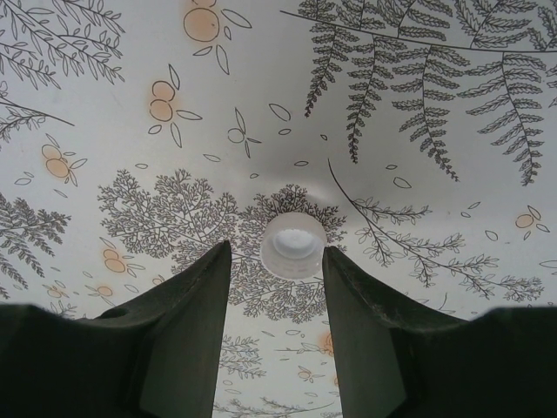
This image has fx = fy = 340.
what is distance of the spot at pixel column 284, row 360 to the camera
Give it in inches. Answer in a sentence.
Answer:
Looking through the camera, the spot at pixel column 284, row 360 is about 8.7 inches away.
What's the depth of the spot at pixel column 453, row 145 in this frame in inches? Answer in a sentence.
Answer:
The spot at pixel column 453, row 145 appears at a camera distance of 5.3 inches.
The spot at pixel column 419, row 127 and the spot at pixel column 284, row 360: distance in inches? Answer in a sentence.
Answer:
Between the spot at pixel column 419, row 127 and the spot at pixel column 284, row 360, the distance is 6.5 inches.
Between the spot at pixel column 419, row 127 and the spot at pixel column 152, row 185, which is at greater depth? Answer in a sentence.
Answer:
Between the spot at pixel column 419, row 127 and the spot at pixel column 152, row 185, the greater distance from the camera belongs to the spot at pixel column 152, row 185.
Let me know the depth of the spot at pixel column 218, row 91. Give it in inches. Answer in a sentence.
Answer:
The camera is separated from the spot at pixel column 218, row 91 by 5.2 inches.
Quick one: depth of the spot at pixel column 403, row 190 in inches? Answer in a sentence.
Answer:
In camera coordinates, the spot at pixel column 403, row 190 has a depth of 5.8 inches.
